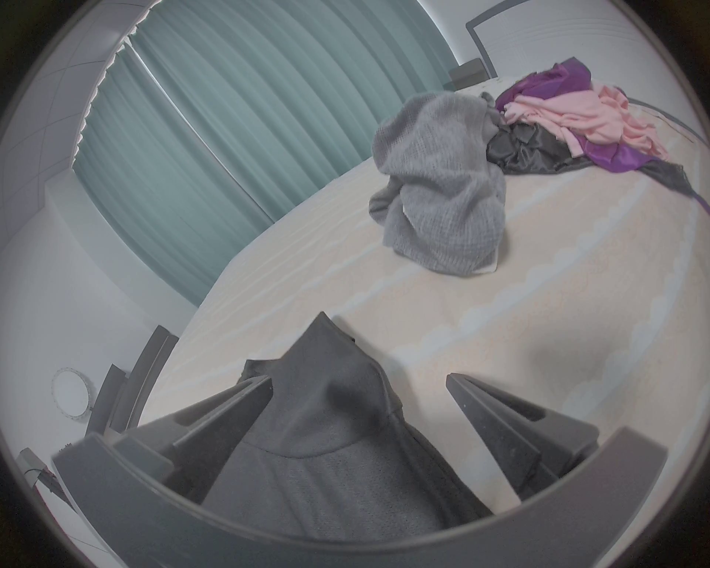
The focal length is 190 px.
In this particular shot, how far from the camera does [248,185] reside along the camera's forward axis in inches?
48.00

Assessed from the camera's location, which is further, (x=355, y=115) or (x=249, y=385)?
(x=355, y=115)

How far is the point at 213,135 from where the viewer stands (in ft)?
3.134

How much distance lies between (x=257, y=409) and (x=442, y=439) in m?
0.093

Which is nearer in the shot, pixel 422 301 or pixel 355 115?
pixel 422 301

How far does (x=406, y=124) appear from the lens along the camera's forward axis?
0.518 feet

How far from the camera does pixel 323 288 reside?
0.773 ft

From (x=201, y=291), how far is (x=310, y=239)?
2.340 m

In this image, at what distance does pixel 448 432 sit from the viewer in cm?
7.8

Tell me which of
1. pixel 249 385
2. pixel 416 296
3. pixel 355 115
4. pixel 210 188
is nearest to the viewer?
pixel 249 385

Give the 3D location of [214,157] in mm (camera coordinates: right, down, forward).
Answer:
(-1048, -944, 1065)

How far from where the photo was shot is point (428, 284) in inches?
5.96

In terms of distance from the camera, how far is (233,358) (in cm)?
24.3

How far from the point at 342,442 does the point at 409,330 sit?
0.278 ft

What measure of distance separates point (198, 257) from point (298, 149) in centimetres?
148.1

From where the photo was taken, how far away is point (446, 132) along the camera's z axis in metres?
0.124

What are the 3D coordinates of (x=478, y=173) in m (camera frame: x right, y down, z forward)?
(0.086, -0.076, 0.107)

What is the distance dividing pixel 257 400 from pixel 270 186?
4.938 feet

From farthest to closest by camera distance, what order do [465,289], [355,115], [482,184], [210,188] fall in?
[210,188], [355,115], [465,289], [482,184]

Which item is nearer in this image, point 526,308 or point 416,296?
point 526,308

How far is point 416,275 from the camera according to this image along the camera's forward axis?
0.165 m

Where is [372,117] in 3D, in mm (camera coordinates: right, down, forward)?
(116, -1082, 1001)

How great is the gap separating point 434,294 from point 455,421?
90mm
